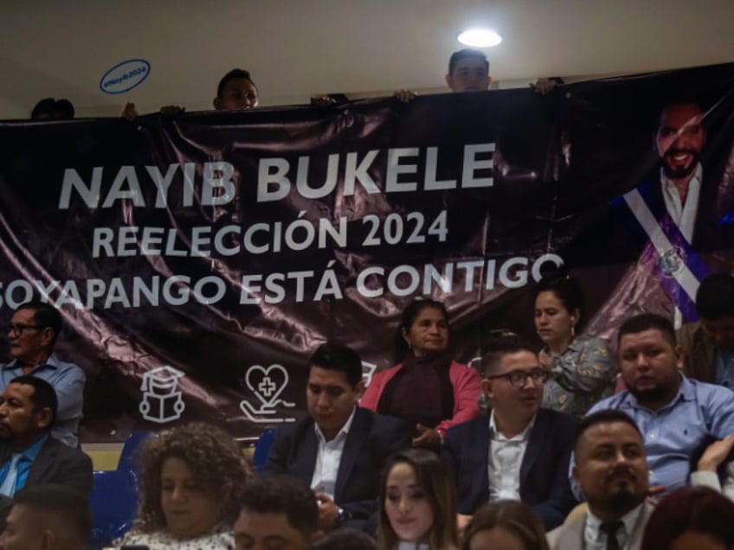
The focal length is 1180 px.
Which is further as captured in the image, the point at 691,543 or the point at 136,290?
the point at 136,290

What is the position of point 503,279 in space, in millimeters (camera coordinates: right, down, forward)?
(478, 17, 4137)

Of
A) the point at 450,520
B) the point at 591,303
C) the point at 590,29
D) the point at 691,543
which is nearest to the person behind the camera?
the point at 691,543

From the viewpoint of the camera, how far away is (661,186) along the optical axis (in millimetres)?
3980

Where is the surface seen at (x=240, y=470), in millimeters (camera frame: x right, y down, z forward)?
(-391, 604, 3641)

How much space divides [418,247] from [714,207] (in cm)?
104

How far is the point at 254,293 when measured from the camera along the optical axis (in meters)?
4.45

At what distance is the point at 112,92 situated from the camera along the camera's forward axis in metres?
6.18

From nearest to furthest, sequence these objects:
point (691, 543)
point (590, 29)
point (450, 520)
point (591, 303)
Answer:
point (691, 543) < point (450, 520) < point (591, 303) < point (590, 29)

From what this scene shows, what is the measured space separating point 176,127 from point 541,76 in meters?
2.22

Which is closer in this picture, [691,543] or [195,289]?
[691,543]

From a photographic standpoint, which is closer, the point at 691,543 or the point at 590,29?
the point at 691,543

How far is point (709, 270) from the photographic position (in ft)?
12.7

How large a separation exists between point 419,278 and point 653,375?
104cm

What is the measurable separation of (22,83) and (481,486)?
3.77 metres

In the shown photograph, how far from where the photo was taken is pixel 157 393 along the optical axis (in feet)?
14.5

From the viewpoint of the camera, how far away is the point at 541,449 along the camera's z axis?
3.51m

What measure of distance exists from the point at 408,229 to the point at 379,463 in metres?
0.95

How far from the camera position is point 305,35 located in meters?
5.54

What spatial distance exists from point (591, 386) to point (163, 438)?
1.38m

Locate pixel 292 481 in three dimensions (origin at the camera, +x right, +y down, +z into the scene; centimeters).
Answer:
(-21, 59, 339)

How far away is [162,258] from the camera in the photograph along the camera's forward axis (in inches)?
179

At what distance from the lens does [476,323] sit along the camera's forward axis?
13.6 ft
